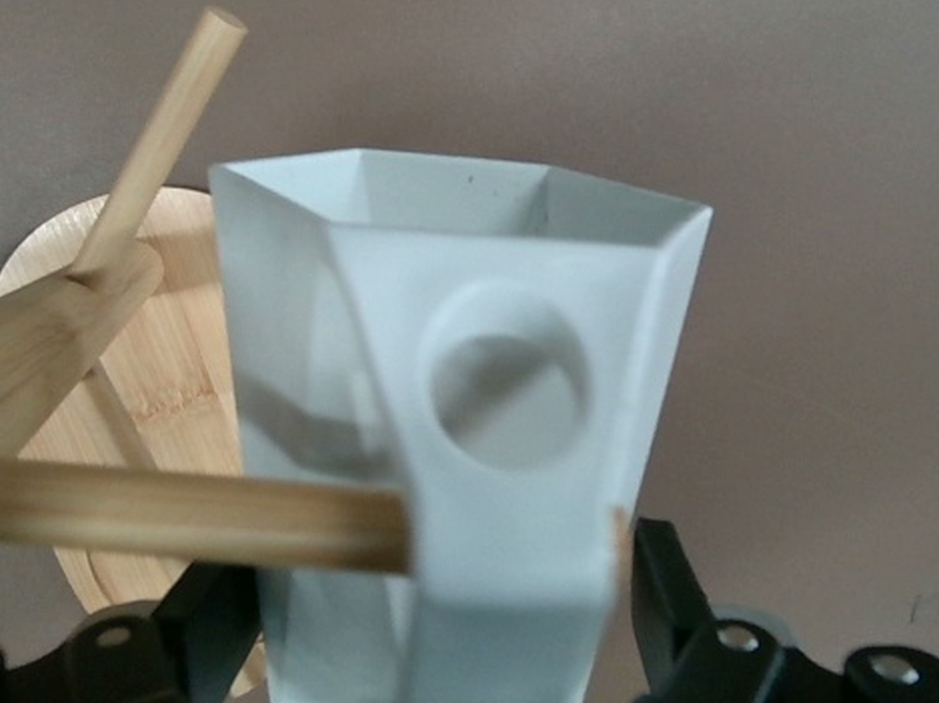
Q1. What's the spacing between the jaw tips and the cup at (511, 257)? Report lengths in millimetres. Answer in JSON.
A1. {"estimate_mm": 81}

